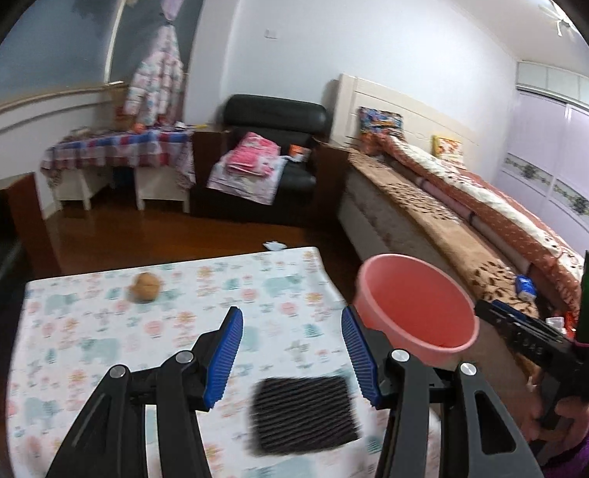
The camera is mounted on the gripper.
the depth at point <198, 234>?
1.29 m
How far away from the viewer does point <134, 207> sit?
1.43 m
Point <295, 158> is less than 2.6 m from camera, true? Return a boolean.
true
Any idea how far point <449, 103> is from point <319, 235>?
1.94 m
